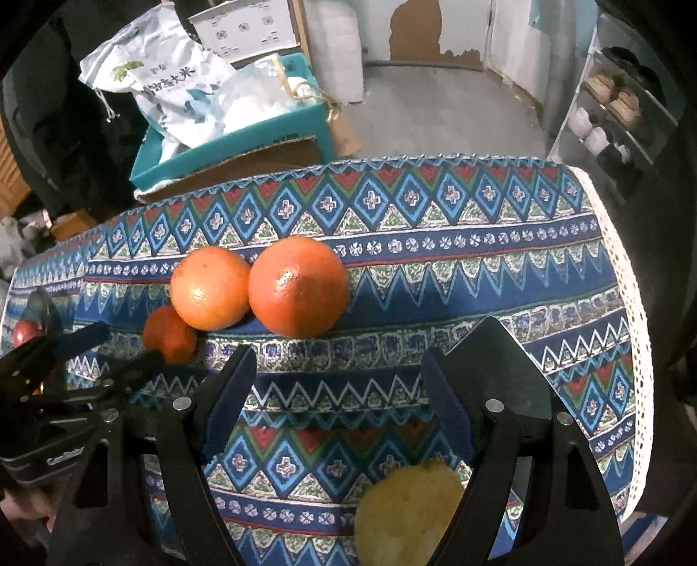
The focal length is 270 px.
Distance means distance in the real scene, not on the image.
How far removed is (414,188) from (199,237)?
7.94 inches

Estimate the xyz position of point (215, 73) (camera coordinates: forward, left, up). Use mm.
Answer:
(375, 243, 415)

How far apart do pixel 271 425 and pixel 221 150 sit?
376 millimetres

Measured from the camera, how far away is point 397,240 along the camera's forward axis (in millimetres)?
212

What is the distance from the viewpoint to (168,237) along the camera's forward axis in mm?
236

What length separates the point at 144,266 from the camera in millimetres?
228

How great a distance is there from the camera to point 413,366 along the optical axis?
18.0 centimetres

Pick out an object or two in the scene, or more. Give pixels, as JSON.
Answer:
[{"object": "yellow fruit", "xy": [409, 517]}]

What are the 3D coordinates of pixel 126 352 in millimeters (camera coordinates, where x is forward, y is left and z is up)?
(193, 202, -68)

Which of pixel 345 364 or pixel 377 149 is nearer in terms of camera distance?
pixel 345 364

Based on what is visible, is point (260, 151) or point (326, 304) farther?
point (260, 151)

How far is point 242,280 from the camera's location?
174mm

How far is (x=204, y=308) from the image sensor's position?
0.530ft

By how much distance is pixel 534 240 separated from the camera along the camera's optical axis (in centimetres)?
19.3

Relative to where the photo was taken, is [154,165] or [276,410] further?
[154,165]

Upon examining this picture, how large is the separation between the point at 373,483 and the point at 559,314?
197 millimetres

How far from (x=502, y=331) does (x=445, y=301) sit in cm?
5.2

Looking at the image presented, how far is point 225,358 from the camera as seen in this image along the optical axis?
0.195 meters
